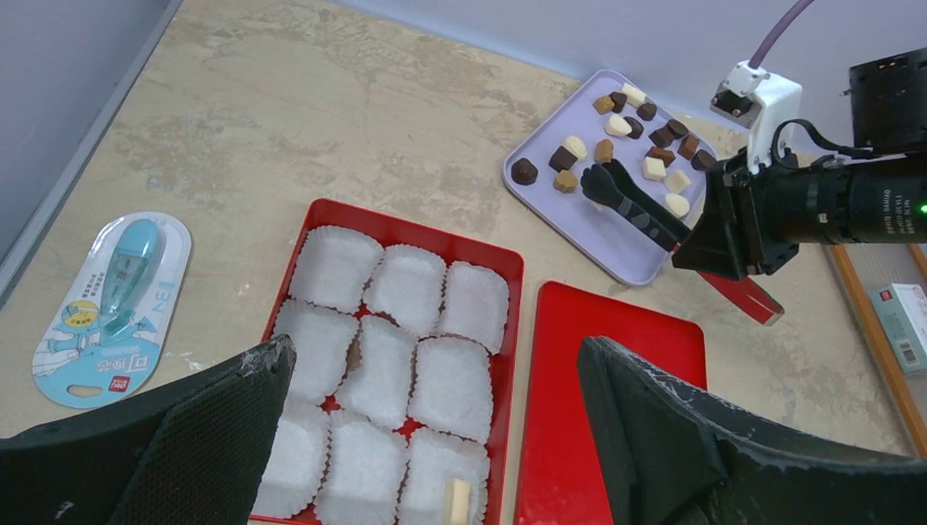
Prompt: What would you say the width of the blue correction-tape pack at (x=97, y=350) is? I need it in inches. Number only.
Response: 3.2

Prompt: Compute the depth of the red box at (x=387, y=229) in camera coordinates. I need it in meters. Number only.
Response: 0.439

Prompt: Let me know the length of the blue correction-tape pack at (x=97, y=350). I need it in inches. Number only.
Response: 6.5

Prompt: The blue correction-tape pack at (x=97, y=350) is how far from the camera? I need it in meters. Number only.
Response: 0.355

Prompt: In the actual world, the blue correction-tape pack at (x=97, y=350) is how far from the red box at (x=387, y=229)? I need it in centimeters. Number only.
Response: 24.5

